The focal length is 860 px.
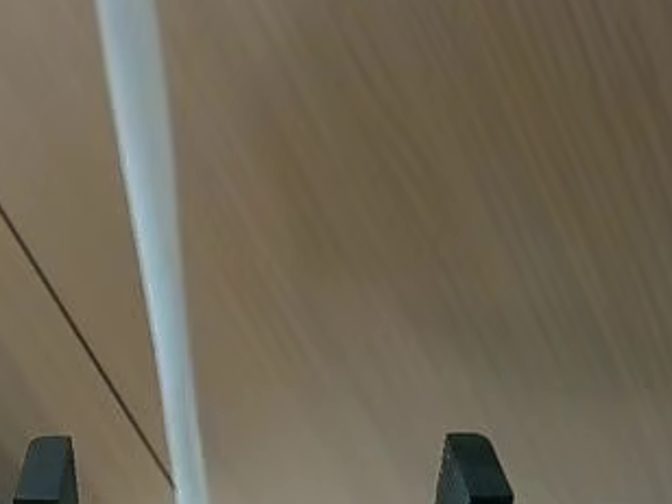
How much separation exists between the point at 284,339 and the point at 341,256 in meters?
0.077

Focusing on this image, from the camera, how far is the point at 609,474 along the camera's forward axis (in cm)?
41.8

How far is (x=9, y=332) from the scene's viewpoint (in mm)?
660

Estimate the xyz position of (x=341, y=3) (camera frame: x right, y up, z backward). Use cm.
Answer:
(0.1, 10.1, -37.0)

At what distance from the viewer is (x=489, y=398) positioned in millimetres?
433

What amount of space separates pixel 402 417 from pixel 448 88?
18.9 centimetres

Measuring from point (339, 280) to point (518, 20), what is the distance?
158 mm

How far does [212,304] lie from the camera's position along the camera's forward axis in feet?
1.663

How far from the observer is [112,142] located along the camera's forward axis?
47.9cm

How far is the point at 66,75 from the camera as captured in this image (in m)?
0.472

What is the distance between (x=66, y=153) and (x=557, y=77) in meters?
0.291

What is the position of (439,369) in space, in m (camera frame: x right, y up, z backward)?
(0.051, -0.060, -0.441)

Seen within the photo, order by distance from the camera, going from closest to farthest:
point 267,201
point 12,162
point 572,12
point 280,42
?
point 572,12 < point 280,42 < point 267,201 < point 12,162

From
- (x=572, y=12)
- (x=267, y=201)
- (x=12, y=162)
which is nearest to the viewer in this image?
(x=572, y=12)

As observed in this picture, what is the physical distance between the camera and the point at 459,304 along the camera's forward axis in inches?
16.33

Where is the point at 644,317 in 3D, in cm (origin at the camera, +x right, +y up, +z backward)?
(12.5, -2.8, -37.2)

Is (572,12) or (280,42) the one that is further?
(280,42)

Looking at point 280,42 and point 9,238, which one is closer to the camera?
point 280,42

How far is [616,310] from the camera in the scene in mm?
377

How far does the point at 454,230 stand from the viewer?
0.396 m

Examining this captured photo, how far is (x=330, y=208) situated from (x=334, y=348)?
0.087 meters

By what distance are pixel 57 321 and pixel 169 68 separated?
258 millimetres

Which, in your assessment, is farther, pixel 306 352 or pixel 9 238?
pixel 9 238
